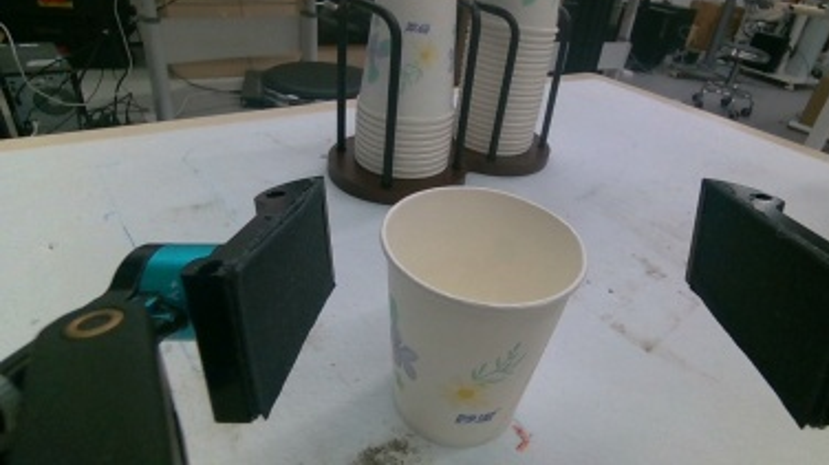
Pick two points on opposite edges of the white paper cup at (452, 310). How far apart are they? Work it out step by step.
Physical size ~ 9.7 cm
Edge pixels: (402, 412), (511, 194)
Apparent size = sqrt((511 - 402)**2 + (412 - 194)**2) = 244 px
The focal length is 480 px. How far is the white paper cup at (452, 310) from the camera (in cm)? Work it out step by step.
Distance from the camera = focal length * physical size / apparent size = 480 * 9.7 / 244 = 19.1 cm
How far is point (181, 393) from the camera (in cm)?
18.8
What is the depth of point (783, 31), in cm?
431.4
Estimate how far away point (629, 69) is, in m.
3.83
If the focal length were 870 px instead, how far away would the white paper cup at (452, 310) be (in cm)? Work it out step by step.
Distance from the camera = focal length * physical size / apparent size = 870 * 9.7 / 244 = 34.6 cm
